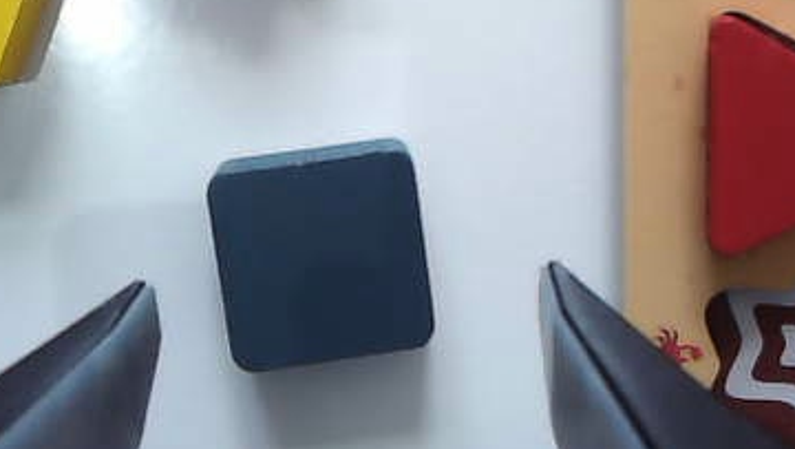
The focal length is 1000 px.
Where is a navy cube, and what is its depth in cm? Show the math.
Position in the image: (316, 226)
Edges: (305, 151), (336, 356)
Apparent size = √((336 - 305)² + (356 - 151)²) = 207 px
True size ≈ 3.5 cm
Depth = focal length × true size / apparent size = 1000 × 3.5 / 207 = 16.9 cm
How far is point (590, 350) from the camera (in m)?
0.092
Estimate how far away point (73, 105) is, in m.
0.170
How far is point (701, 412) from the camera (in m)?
0.078
